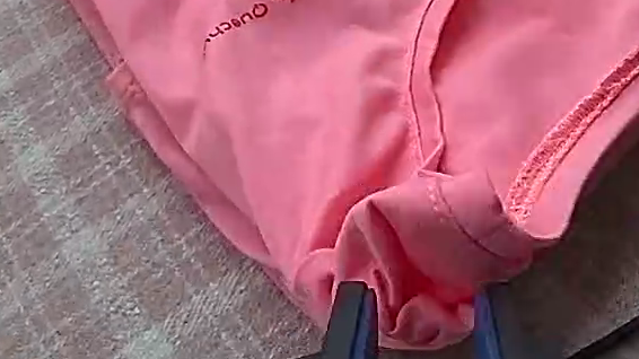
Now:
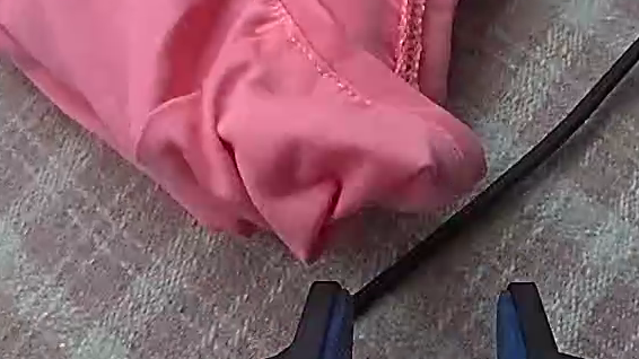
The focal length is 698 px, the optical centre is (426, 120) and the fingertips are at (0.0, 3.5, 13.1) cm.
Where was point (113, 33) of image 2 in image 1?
[289, 185]
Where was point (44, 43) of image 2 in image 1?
[229, 181]
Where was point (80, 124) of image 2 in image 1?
[248, 257]
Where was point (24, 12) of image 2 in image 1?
[209, 149]
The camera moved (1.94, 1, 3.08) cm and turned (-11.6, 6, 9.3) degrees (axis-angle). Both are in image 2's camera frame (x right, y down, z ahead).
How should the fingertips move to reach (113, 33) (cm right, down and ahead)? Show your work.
Same point in image 1: (289, 185)
Lens distortion: too large to triangulate
Depth by eye: about 15.2 cm
Right of the camera: about -7.4 cm
Down from the camera: about -2.0 cm
Offset = (right, down, depth) - fingertips = (-7.4, -2.0, 15.2) - (0.0, 3.5, 13.1) = (-7.4, -5.5, 2.1) cm
Between the fingers? no
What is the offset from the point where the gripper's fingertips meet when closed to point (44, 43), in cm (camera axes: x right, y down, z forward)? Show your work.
Same point in image 1: (229, 181)
Lens distortion: too large to triangulate
Depth by eye: about 15.0 cm
Right of the camera: about -9.3 cm
Down from the camera: about -1.9 cm
Offset = (right, down, depth) - fingertips = (-9.3, -1.9, 15.0) - (0.0, 3.5, 13.1) = (-9.3, -5.4, 1.9) cm
Between the fingers? no
